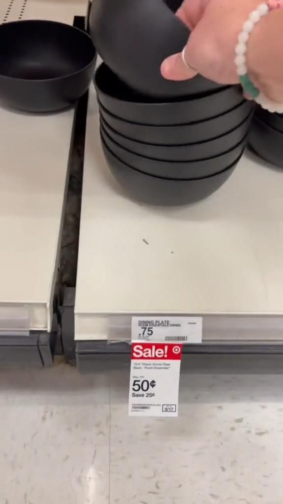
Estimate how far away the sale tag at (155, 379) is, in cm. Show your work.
Endpoints: (155, 342), (155, 417)
True size ≈ 9.1 cm
Size in the image = 417 - 342 = 75 px
Focal length ≈ 510 px
Depth = focal length · true size / size in the image = 510 · 9.1 / 75 = 61.9 cm
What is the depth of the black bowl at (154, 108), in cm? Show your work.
Endpoints: (94, 75), (245, 101)
True size ≈ 16.9 cm
Size in the image = √((245 - 94)² + (101 - 75)²) = 153 px
Depth = focal length · true size / size in the image = 510 · 16.9 / 153 = 56.3 cm
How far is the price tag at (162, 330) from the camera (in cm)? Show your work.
Endpoints: (131, 330), (202, 330)
True size ≈ 8.3 cm
Size in the image = 202 - 131 = 71 px
Depth = focal length · true size / size in the image = 510 · 8.3 / 71 = 59.6 cm
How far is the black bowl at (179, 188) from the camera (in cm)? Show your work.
Endpoints: (102, 145), (238, 160)
True size ≈ 17.6 cm
Size in the image = √((238 - 102)² + (160 - 145)²) = 137 px
Depth = focal length · true size / size in the image = 510 · 17.6 / 137 = 65.5 cm
